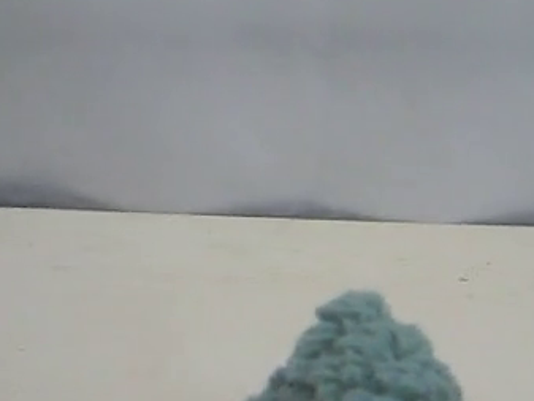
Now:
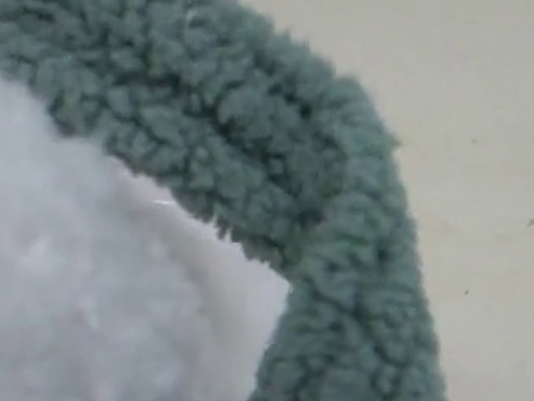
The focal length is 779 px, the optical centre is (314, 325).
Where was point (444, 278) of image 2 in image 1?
out of view
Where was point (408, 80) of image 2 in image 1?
out of view
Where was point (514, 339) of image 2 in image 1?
out of view
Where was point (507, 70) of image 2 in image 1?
out of view
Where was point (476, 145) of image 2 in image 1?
out of view
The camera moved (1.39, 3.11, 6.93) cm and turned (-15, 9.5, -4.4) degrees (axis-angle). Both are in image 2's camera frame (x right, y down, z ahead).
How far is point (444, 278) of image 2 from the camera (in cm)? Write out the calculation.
In image 1: out of view, so can't triangulate
Depth ≈ 30.1 cm
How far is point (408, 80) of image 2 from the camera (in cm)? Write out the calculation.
In image 1: out of view, so can't triangulate
Depth ≈ 33.4 cm
